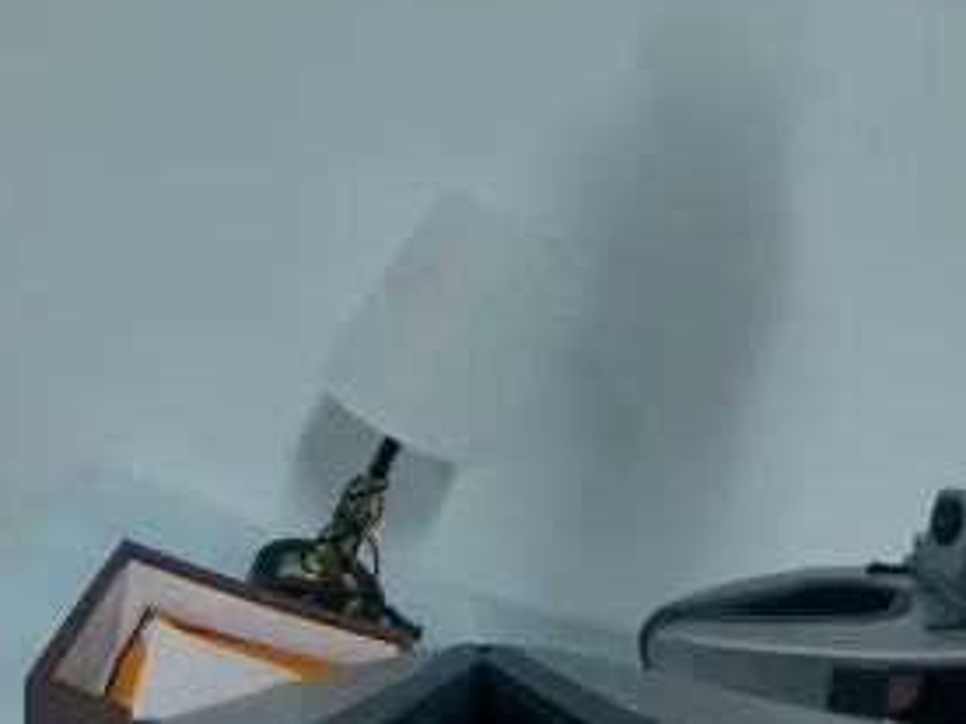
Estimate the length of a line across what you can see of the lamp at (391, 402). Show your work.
Physical size: about 12.2 cm
Edges: (326, 371), (480, 446)
Apparent size = sqrt((480 - 326)^2 + (446 - 371)^2) = 171 px
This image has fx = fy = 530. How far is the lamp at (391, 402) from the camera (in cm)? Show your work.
Distance = focal length * physical size / apparent size = 530 * 12.2 / 171 = 37.8 cm
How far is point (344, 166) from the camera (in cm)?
45.5
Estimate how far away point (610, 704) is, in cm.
7.8
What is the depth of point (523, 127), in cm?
47.9
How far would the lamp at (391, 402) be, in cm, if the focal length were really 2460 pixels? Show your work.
Distance = focal length * physical size / apparent size = 2460 * 12.2 / 171 = 175.5 cm
